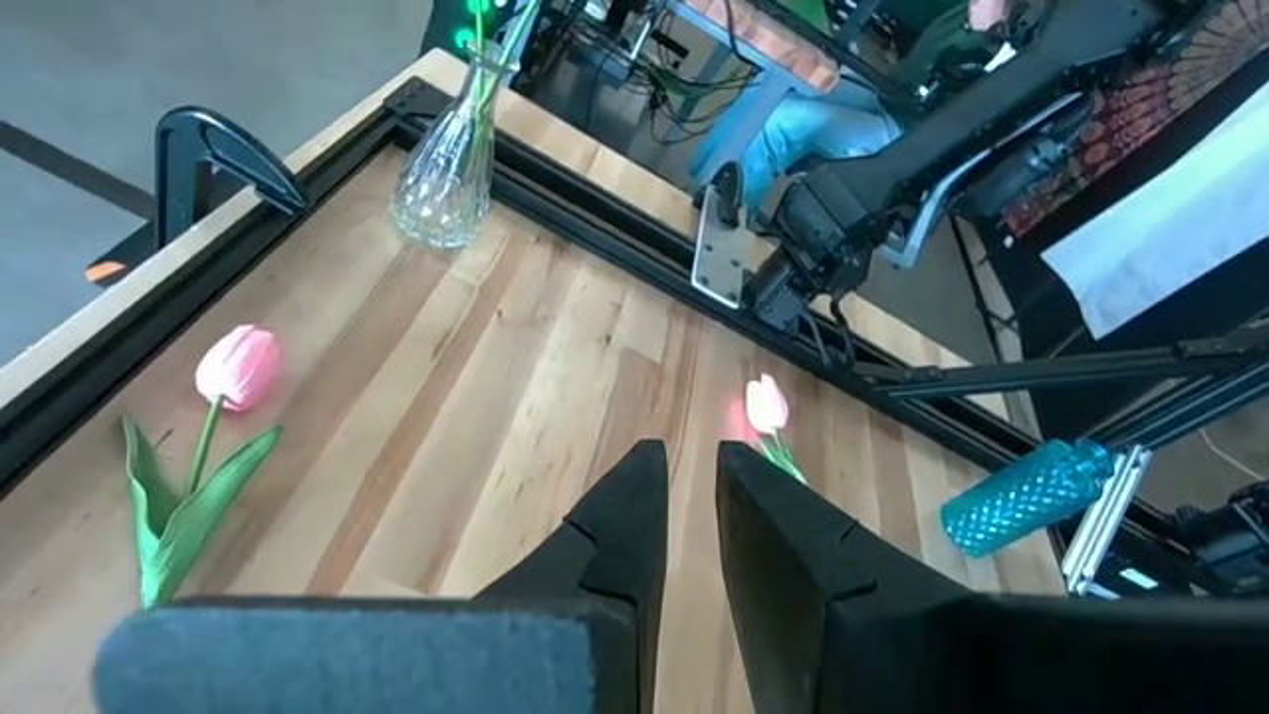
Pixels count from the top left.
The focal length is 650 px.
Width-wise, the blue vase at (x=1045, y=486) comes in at 0.054 metres.
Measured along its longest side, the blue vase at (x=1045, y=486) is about 0.140 metres.
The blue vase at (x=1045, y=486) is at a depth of 0.509 metres.
